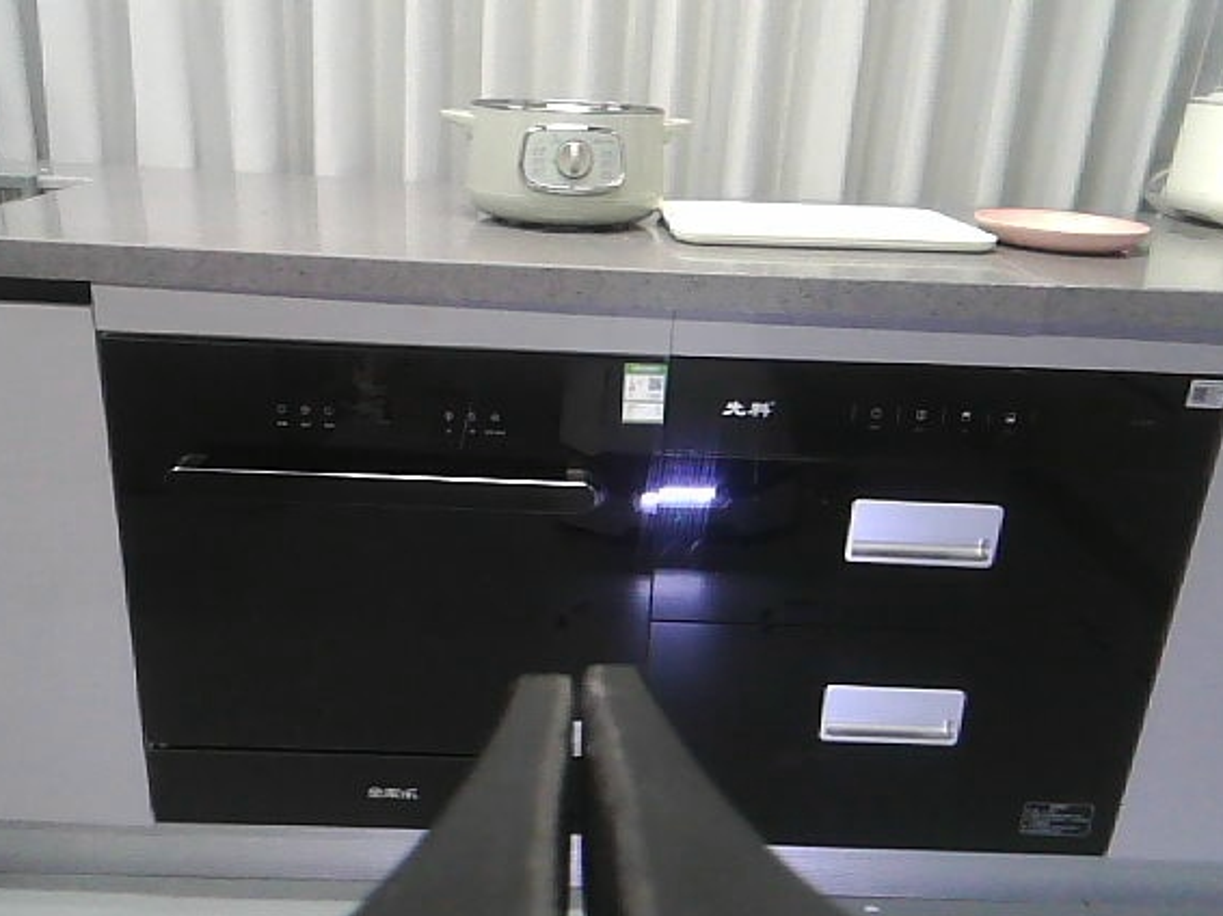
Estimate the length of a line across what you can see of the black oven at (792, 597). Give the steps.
Actual span ≈ 114.9 cm
Endpoints: (126, 573), (1169, 612)
Apparent span = sqrt((1169 - 126)^2 + (612 - 573)^2) = 1044 px
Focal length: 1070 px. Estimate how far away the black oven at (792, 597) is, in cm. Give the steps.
Depth = focal length * actual span / apparent span = 1070 * 114.9 / 1044 = 117.8 cm
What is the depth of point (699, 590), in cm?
119.7
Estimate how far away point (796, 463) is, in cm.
114.1
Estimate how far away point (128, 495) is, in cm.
114.0
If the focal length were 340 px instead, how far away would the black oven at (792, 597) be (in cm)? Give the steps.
Depth = focal length * actual span / apparent span = 340 * 114.9 / 1044 = 37.4 cm
